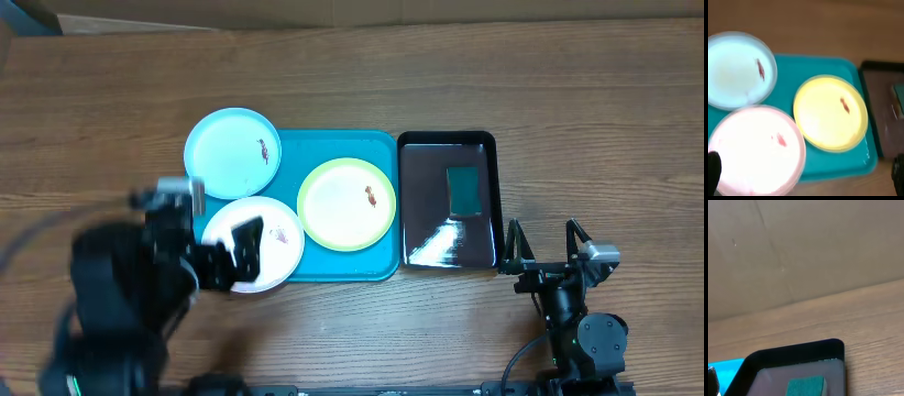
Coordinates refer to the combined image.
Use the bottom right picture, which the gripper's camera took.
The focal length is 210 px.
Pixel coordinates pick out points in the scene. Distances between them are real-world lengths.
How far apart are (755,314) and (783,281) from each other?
0.478 ft

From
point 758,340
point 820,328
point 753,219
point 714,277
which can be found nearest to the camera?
point 820,328

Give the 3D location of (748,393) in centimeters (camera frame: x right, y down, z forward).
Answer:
(-9.8, 16.3, 35.7)

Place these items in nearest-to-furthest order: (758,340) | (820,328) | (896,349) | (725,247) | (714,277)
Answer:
(896,349)
(820,328)
(758,340)
(725,247)
(714,277)

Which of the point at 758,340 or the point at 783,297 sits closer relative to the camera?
the point at 758,340

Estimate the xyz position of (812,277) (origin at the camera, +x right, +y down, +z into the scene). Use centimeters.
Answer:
(1.9, -6.2, 62.1)

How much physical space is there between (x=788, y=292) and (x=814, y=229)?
207 mm

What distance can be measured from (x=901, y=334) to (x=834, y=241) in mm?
309

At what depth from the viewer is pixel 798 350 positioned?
1.229ft

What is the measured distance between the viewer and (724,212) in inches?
22.19

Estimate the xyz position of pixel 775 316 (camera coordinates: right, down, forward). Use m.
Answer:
(-0.089, 0.055, 0.609)

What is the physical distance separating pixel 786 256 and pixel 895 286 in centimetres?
31.4

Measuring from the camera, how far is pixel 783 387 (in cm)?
34.5

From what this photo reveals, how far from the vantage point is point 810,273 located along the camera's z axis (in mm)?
615

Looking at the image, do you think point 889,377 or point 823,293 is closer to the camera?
point 889,377

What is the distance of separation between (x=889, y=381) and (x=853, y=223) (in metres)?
0.40

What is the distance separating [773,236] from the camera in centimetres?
57.8

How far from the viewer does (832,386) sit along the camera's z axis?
12.40 inches

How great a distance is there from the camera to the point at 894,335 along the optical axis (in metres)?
0.38

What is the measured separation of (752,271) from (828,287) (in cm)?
23.4

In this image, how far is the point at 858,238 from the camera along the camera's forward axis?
1.814ft

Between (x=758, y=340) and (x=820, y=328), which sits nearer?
(x=820, y=328)

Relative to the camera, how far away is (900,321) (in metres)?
0.41
